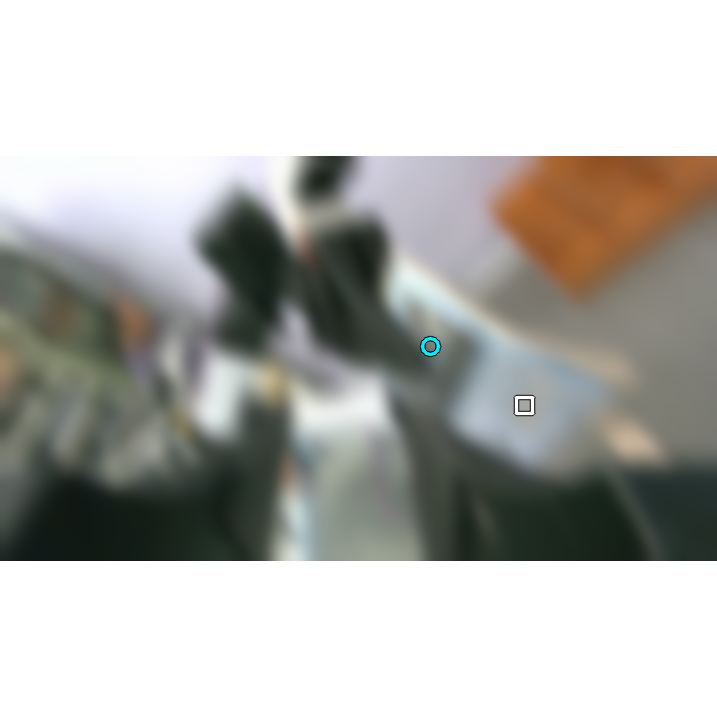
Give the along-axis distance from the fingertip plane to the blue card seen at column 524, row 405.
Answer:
3.8 cm.
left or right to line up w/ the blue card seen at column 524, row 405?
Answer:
Right.
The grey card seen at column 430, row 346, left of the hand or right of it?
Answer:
Right.
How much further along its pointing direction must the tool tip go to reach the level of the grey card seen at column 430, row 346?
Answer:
7.6 cm.
